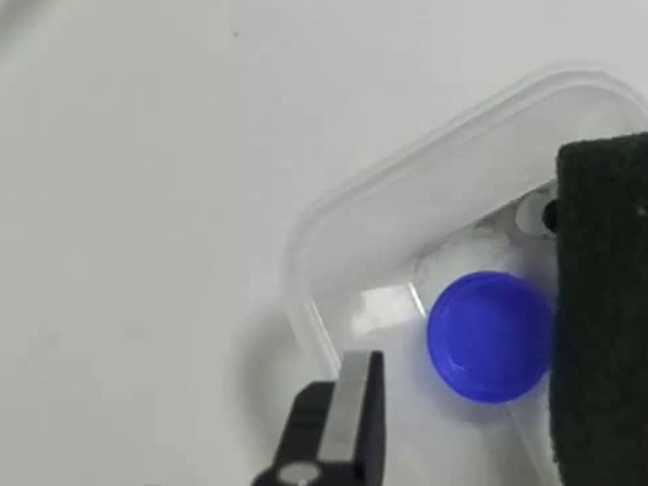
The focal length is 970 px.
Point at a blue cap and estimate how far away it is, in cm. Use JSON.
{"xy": [488, 322], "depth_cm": 30.1}
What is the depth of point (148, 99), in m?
0.367
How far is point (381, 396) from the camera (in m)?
0.143
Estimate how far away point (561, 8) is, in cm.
30.3
